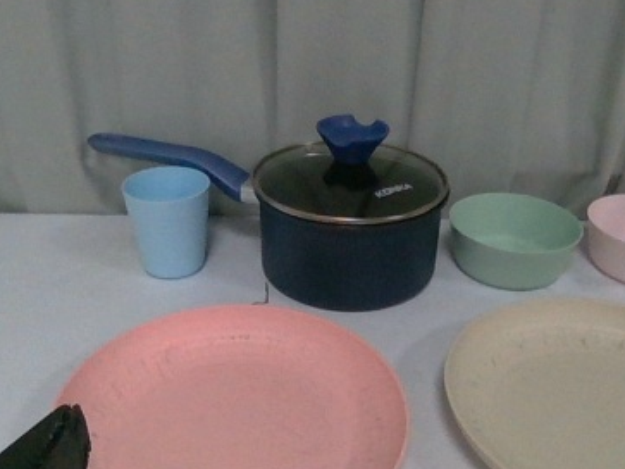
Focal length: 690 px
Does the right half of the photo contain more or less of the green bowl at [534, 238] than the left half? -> More.
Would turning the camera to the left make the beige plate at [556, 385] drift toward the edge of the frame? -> Yes.
